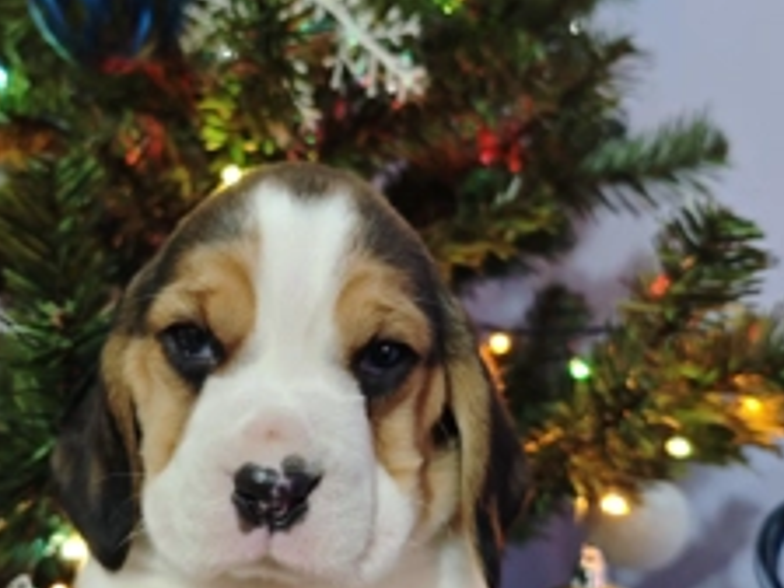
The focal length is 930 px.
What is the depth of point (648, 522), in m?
0.585
